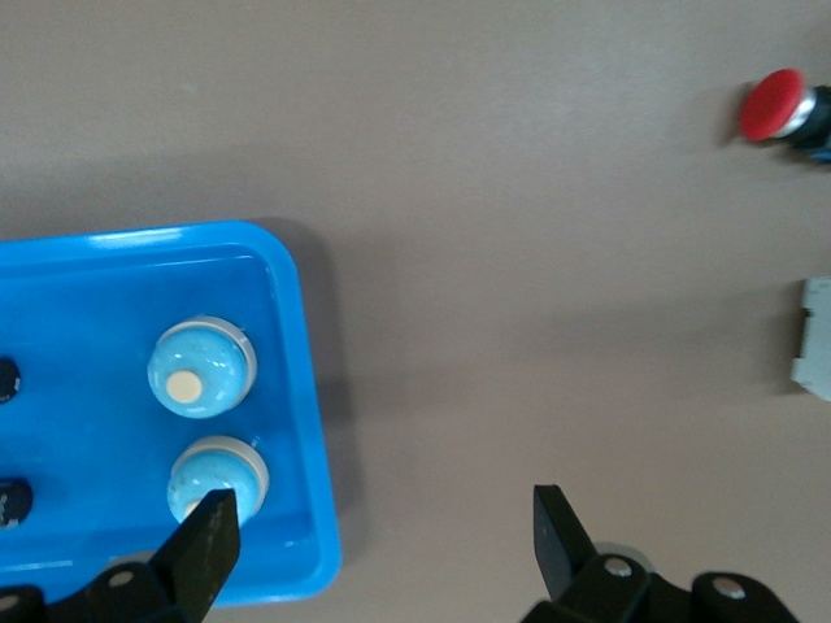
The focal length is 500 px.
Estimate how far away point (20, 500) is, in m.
0.343
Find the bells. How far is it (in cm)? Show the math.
Pixel: (198, 367)
Endpoints: (151, 388), (252, 346)
Apparent size = √((252 − 151)² + (388 − 346)²) = 109 px
Physical size ≈ 6.4 cm
Depth = focal length × physical size / apparent size = 500 × 6.4 / 109 = 29.4 cm
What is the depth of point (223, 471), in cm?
32.3
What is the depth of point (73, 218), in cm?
31.3
